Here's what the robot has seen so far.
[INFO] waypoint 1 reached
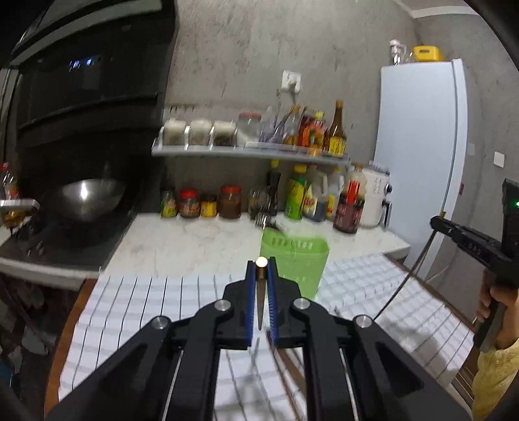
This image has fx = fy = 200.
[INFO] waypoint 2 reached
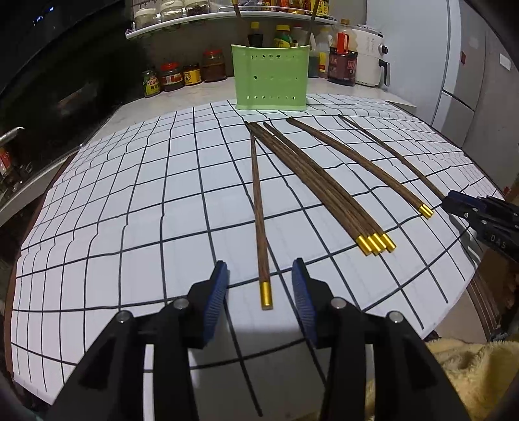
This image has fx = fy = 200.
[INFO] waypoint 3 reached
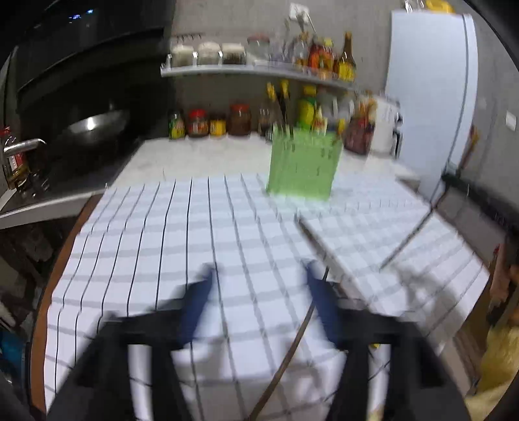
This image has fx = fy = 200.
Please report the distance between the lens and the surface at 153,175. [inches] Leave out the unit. 18.5
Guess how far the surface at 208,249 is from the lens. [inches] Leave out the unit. 11.2
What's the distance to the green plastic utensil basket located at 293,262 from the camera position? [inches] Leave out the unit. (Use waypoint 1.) 14.8
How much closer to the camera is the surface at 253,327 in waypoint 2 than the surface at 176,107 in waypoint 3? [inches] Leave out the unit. 22.2
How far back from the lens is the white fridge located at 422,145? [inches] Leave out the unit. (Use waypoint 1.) 25.4
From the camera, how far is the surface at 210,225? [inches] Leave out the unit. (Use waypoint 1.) 29.4
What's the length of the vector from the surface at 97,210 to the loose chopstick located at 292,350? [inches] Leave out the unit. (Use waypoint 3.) 17.3
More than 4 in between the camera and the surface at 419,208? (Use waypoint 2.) Yes.
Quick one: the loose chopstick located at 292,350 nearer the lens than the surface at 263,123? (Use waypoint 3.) Yes.
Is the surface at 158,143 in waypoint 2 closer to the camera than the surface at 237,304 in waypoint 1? No.
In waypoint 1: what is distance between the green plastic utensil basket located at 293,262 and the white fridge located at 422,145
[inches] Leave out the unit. 33.5
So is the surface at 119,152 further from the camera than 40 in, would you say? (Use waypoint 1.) No.
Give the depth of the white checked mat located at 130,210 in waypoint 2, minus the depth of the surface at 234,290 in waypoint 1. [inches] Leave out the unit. 3.0
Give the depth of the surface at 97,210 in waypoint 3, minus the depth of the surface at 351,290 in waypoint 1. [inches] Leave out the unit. -4.9
